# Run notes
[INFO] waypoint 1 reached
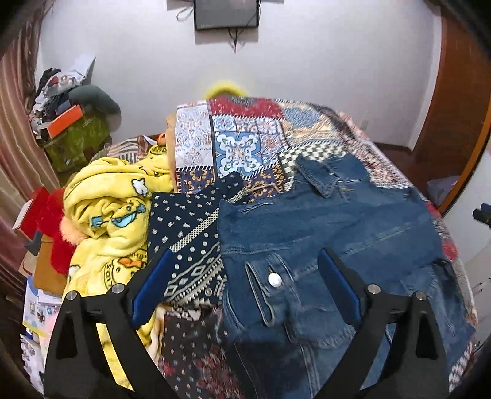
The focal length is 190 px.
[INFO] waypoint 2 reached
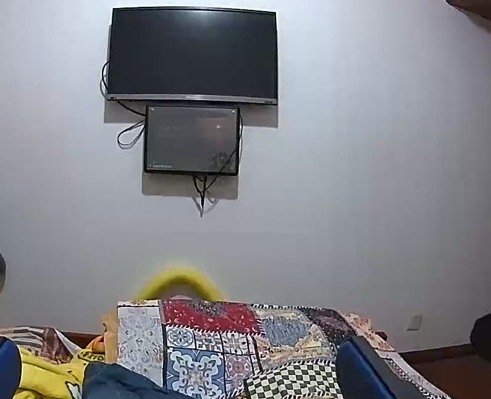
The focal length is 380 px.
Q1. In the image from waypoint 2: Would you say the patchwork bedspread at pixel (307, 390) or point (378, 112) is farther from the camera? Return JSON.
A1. {"estimate": "point (378, 112)"}

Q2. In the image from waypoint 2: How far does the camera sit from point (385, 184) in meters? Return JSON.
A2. {"estimate_m": 1.768}

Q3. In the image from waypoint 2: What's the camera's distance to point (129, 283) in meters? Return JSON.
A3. {"estimate_m": 1.605}

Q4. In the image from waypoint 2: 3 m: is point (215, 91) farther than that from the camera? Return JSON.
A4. {"estimate": false}

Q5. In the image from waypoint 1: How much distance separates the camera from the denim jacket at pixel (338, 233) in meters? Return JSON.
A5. {"estimate_m": 0.288}

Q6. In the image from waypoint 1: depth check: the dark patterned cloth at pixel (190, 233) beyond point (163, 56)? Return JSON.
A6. {"estimate": false}

